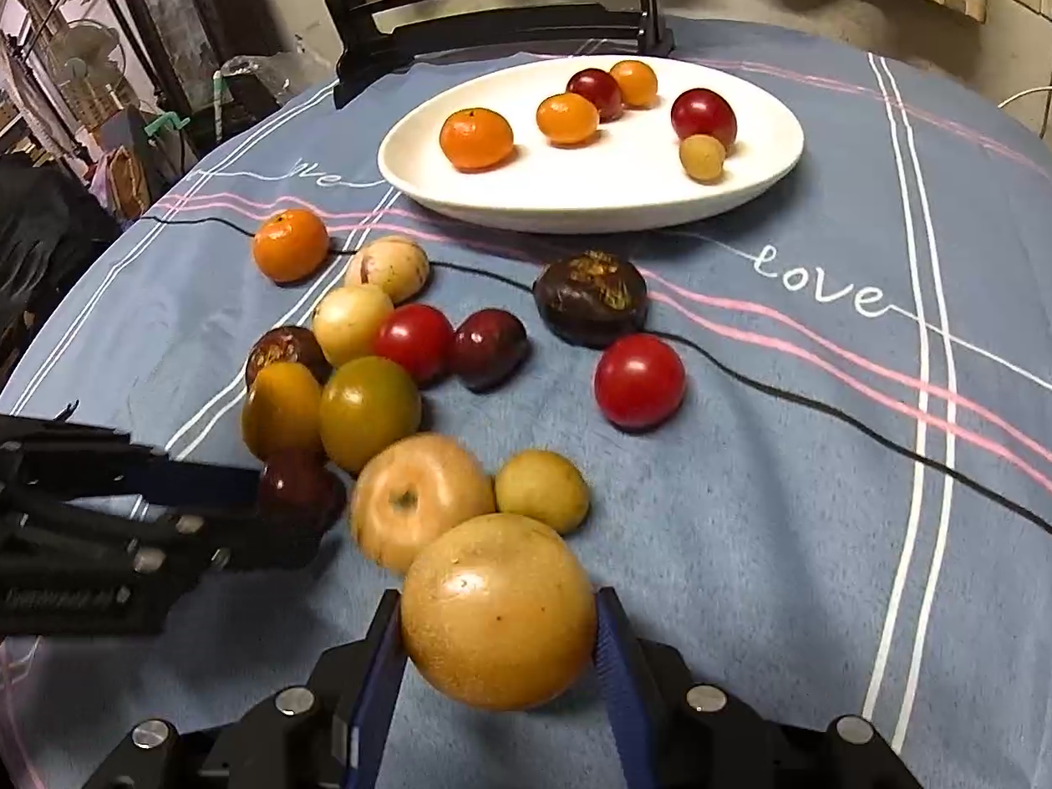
<question>Which horizontal direction does the white plate at (623, 180) take toward the tan fruit at (424, 486) in this image, right or left?</question>
<answer>left</answer>
<question>Can you confirm whether the pale round fruit at (498, 614) is narrower than 0.03 m?</question>
<answer>No</answer>
<question>To reach where the white plate at (623, 180) sits, must the pale round fruit at (498, 614) move closer to the camera or farther from the camera?</question>
<answer>farther</answer>
<question>Assuming the tan fruit at (424, 486) stays put, should the pale round fruit at (498, 614) be carried down or up in the picture to reach it?</question>
<answer>up</answer>
<question>In this photo, which way must the tan fruit at (424, 486) travel vertically to reach the white plate at (623, 180): up or down?</question>
<answer>up</answer>
<question>quick depth q: does the pale round fruit at (498, 614) need to go farther from the cam or closer to the cam to get to the tan fruit at (424, 486)?</question>
<answer>farther</answer>
